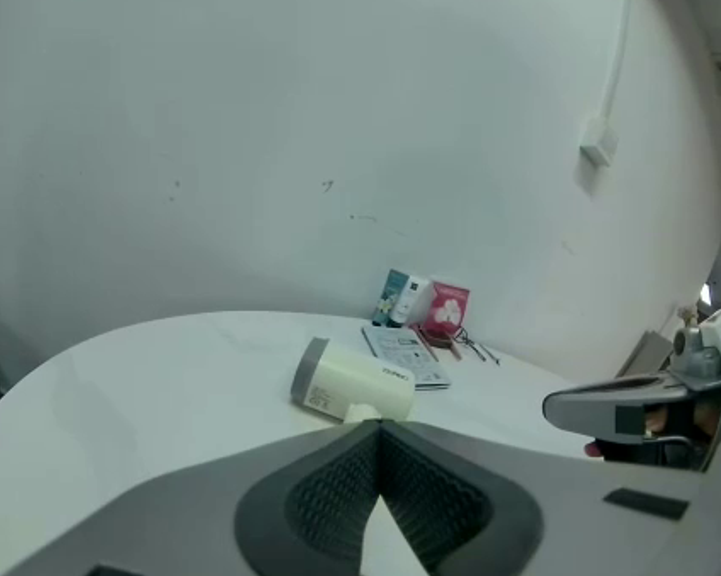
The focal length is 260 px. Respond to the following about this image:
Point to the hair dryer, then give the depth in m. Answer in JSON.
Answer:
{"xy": [352, 384], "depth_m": 0.222}

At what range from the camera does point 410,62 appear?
339 mm

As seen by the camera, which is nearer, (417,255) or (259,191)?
(259,191)

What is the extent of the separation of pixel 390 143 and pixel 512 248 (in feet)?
1.115

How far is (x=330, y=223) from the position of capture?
41.8 cm

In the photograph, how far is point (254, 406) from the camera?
227 mm

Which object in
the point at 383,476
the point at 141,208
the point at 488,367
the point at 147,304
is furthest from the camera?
the point at 488,367

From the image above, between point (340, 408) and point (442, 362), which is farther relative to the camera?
point (442, 362)

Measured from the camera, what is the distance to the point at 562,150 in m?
0.430

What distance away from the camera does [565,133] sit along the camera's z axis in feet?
1.364

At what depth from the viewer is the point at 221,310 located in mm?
422

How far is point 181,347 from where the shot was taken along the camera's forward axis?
0.253m

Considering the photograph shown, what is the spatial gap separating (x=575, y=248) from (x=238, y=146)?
767 millimetres

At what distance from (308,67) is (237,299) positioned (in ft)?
1.291

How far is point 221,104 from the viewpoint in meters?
0.319

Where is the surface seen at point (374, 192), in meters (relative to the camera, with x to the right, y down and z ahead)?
(0.023, -0.159, 0.415)

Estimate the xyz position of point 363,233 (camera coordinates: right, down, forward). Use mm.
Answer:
(4, -93, 434)

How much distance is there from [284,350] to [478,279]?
16.27 inches
